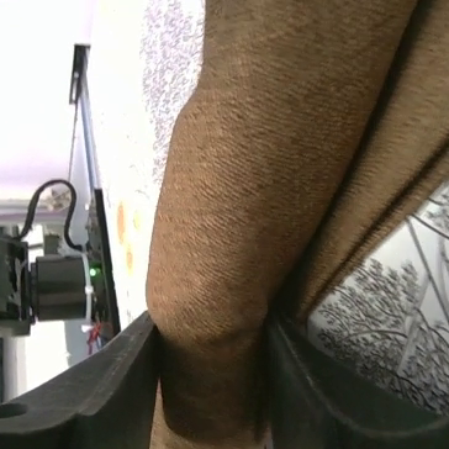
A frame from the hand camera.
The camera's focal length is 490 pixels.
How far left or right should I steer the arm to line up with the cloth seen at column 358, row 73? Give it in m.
Right: 0.03 meters.
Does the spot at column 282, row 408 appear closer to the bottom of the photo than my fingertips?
Yes.
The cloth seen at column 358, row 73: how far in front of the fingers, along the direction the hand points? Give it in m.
0.01 meters.
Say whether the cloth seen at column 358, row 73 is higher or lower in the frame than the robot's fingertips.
Higher.
